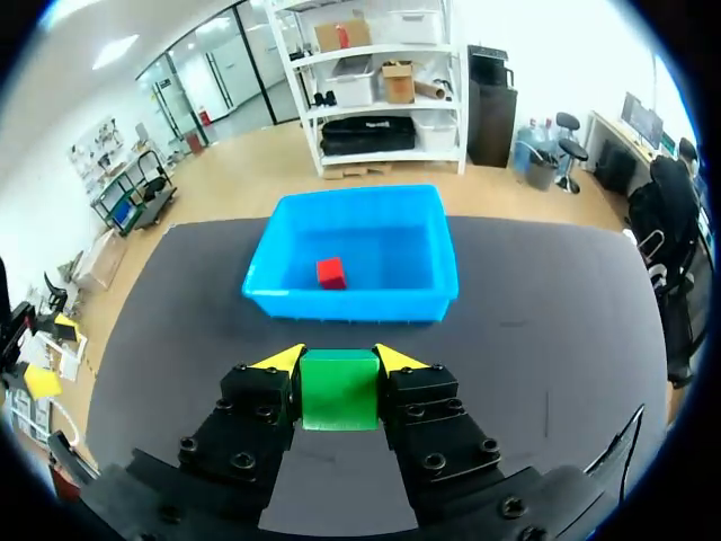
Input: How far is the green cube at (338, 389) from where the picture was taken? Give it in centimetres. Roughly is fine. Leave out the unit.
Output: 9
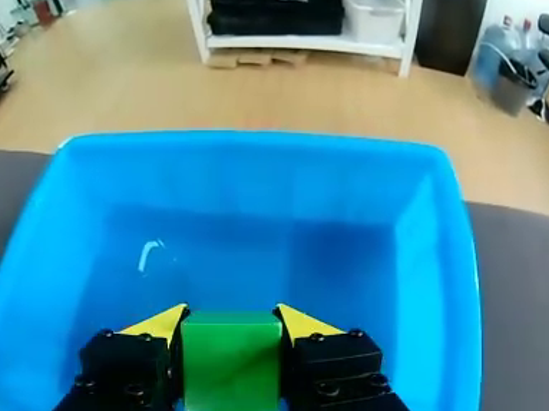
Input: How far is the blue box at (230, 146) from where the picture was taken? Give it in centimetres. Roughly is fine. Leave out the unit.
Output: 14
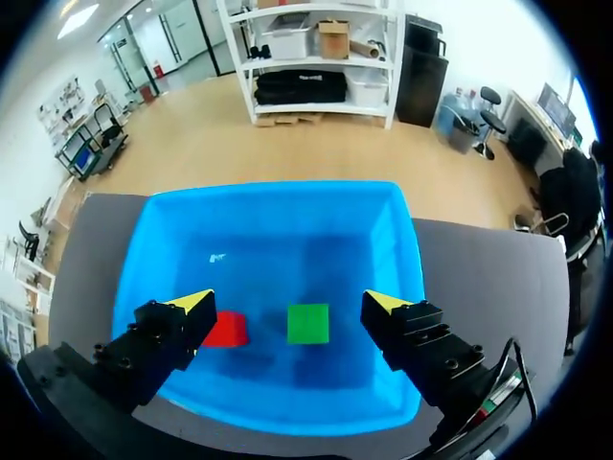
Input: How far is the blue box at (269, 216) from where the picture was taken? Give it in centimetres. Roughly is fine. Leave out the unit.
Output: 17
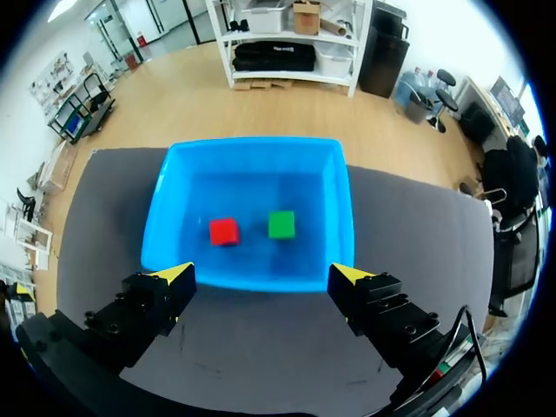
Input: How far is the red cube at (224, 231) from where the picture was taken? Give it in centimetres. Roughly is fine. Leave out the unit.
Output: 22
